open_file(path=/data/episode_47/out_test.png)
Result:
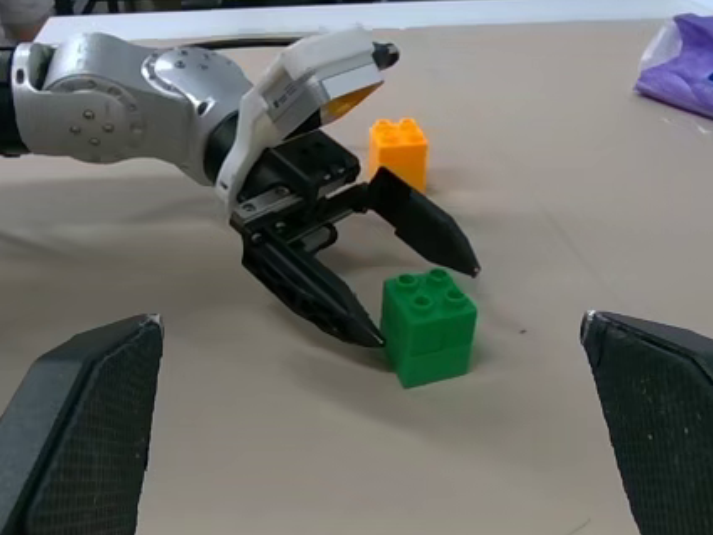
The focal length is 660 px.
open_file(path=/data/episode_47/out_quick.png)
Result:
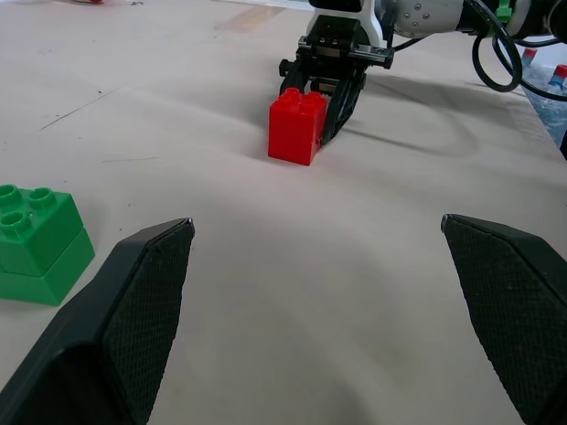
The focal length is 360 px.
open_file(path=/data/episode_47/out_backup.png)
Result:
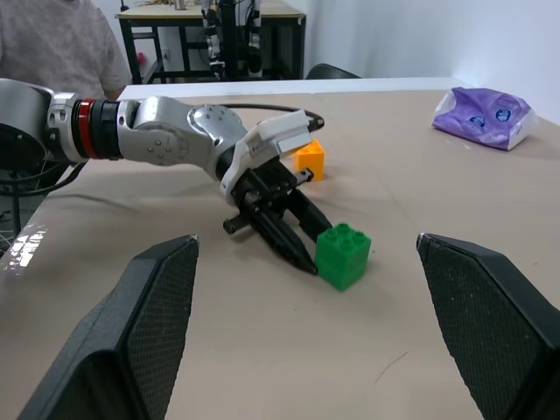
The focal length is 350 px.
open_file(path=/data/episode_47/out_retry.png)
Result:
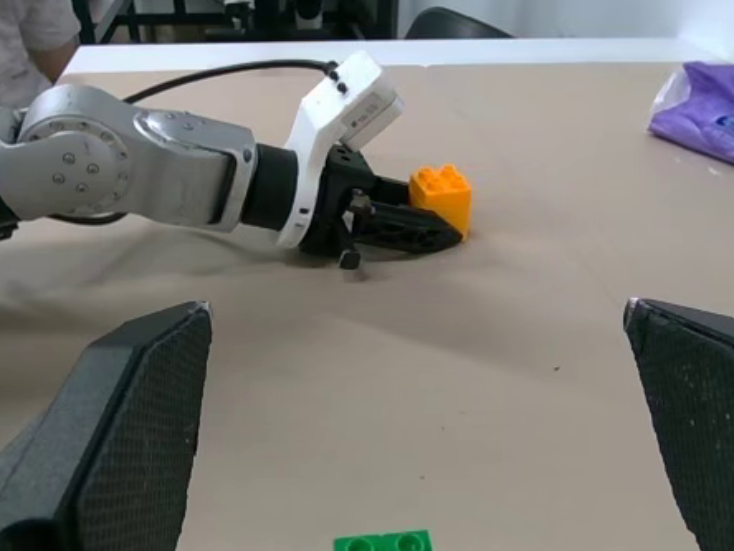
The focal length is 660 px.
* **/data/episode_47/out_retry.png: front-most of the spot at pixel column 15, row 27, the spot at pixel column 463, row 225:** The spot at pixel column 463, row 225
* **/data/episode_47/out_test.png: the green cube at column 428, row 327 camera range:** 27.4 cm
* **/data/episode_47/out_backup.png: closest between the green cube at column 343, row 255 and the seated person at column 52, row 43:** The green cube
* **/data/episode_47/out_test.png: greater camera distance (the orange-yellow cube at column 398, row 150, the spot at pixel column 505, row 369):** The orange-yellow cube at column 398, row 150
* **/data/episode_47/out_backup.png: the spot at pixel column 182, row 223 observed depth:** 34.2 cm
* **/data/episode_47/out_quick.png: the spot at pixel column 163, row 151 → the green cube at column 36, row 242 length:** 13.4 cm
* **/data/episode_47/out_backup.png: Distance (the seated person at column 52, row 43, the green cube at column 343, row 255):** 100.4 cm
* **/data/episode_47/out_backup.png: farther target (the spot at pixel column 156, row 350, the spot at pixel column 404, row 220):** The spot at pixel column 404, row 220
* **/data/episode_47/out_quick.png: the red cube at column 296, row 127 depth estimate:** 24.1 cm
